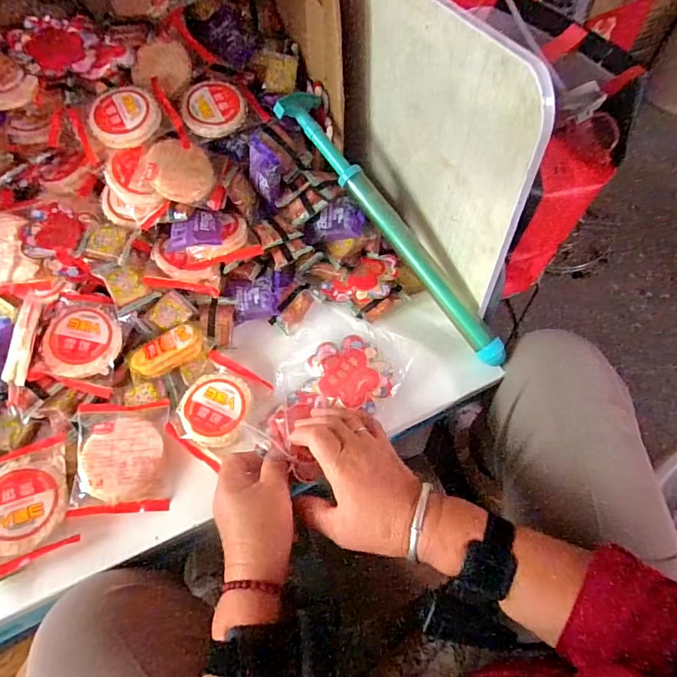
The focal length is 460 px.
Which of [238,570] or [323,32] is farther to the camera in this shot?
[323,32]

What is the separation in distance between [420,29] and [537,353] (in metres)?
0.337

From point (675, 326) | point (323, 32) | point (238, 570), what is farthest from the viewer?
point (675, 326)

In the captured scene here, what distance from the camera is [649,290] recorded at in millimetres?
1078

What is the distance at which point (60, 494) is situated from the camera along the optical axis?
44.6cm

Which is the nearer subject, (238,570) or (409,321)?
(238,570)

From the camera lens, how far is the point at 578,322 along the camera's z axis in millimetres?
1108

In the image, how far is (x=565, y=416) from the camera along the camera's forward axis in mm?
459

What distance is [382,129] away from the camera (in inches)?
21.60

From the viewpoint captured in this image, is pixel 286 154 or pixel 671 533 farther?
pixel 286 154

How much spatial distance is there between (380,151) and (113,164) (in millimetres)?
320

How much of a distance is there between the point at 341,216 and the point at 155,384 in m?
0.292

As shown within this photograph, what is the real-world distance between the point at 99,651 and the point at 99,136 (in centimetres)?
50.9

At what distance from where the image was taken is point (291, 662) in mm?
345

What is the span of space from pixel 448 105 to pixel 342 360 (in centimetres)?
27.5

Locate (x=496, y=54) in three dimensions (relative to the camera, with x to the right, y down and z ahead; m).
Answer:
(0.118, -0.212, 0.339)

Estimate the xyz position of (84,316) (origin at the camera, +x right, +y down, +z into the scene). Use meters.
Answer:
(-0.284, -0.025, 0.506)

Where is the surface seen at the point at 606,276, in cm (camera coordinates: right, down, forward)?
(63.4, -14.8, 108.8)

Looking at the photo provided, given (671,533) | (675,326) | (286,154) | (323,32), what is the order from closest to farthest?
(671,533), (323,32), (286,154), (675,326)

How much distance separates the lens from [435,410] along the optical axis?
51.0 centimetres

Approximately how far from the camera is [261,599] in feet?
1.166

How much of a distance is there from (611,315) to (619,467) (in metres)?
0.728

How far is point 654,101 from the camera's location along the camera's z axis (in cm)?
153.2
